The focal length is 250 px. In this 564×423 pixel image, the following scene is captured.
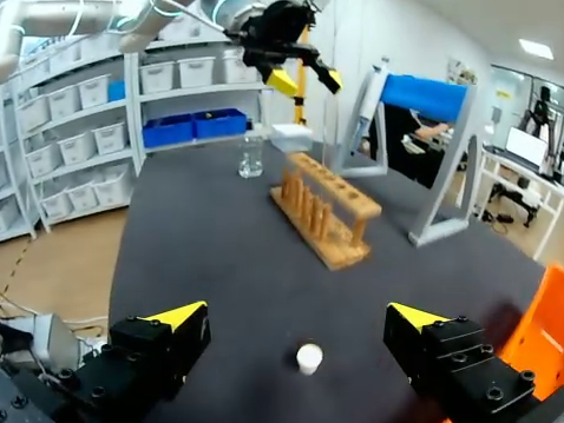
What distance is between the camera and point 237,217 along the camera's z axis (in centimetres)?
43.8

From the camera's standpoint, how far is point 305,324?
247 mm

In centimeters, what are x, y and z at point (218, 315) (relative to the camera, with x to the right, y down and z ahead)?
(-7.2, 11.5, 25.6)

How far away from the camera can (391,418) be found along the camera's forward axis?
0.470 ft

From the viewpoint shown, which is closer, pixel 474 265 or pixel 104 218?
pixel 474 265

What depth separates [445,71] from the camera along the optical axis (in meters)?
3.04

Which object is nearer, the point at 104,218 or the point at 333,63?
the point at 104,218

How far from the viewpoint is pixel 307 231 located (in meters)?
0.38

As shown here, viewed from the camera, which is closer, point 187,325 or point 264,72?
point 187,325

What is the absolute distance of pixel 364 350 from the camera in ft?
0.70

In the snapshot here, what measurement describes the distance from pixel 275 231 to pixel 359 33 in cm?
309.5

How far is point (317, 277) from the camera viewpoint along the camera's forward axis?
0.31m

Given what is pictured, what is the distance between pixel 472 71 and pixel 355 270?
5439 mm

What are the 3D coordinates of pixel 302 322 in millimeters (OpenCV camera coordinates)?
(21, 119, 249)

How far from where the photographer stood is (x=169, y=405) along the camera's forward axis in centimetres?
15.7

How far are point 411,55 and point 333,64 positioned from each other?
4.578ft

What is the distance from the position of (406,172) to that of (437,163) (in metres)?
0.27

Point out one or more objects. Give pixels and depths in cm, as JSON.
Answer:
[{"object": "stopper", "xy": [308, 358], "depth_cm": 18.6}]
